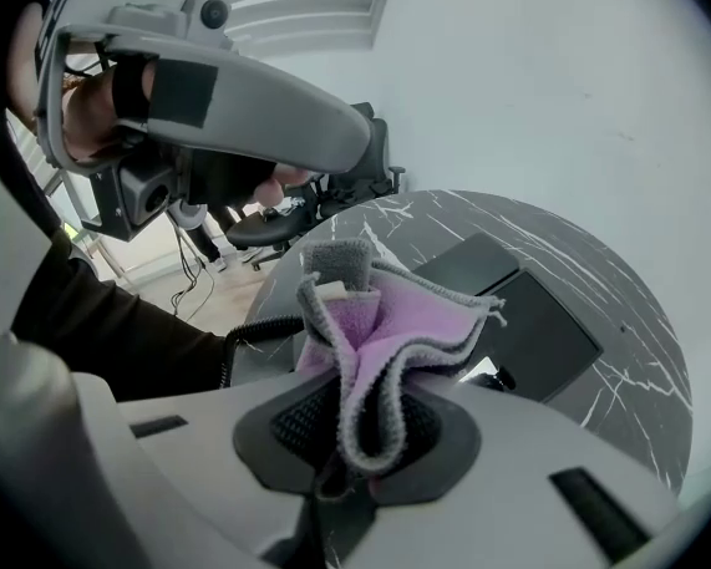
Along the camera's viewing axis, pixel (295, 147) is 4.9 cm out.
Along the camera's viewing axis, pixel (384, 183) is 123.8 cm out.
Along the camera's viewing axis, pixel (417, 133) is 90.8 cm out.
Along the camera's viewing axis, pixel (364, 153) is 5.9 cm out.
Along the camera's viewing axis, pixel (381, 245) is 31.0 cm out.
Along the camera's viewing axis, pixel (263, 272) is 145.3 cm out.
The segment joining pixel (364, 153) and pixel (295, 147) has a length of 2.4 cm.
The picture puts pixel (486, 120) at a depth of 48.9 cm.
